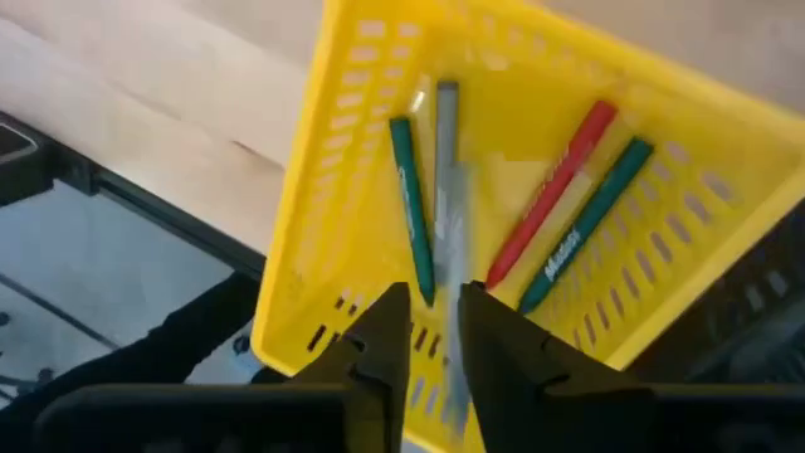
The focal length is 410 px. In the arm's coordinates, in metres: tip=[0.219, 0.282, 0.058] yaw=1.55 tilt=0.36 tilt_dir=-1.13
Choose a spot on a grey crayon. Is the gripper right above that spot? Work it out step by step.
Grey crayon: pixel (454, 190)
Spot straight below the gripper: (479, 196)
Offset right in the image ≈ -0.010 m
Offset up in the image ≈ 0.002 m
Image right, in the arm's axes = (cos(yaw), sin(yaw)) = (cos(1.55), sin(1.55)) = (0.021, 1.000)
Image up, in the arm's axes = (-sin(yaw), cos(yaw)) = (-1.000, 0.021)
Move = offset right × image right + offset up × image up = -0.010 × (0.021, 1.000) + 0.002 × (-1.000, 0.021) = (-0.002, -0.010) m
New position = tip + move = (0.219, 0.282) + (-0.002, -0.010) = (0.217, 0.272) m
Distance to move = √((-0.002)² + (-0.010)²) = 0.010 m
Lined up (within 0.02 m)? 0.010 < 0.02, so yes
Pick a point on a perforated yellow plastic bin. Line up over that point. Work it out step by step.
Perforated yellow plastic bin: pixel (705, 264)
Spot straight below the gripper: (479, 196)
Offset right in the image ≈ 0.061 m
Offset up in the image ≈ 0.015 m, after correcting for the viewing angle (in raw pixels, the point is below the landing spot)
Image right, in the arm's axes = (cos(yaw), sin(yaw)) = (cos(1.55), sin(1.55)) = (0.021, 1.000)
Image up, in the arm's axes = (-sin(yaw), cos(yaw)) = (-1.000, 0.021)
Move = offset right × image right + offset up × image up = 0.061 × (0.021, 1.000) + 0.015 × (-1.000, 0.021) = (-0.014, 0.061) m
New position = tip + move = (0.219, 0.282) + (-0.014, 0.061) = (0.205, 0.343) m
Distance to move = √((-0.014)² + 0.061²) = 0.063 m
Lined up to begin with (within 0.02 m)? 0.063 ≥ 0.02, so no
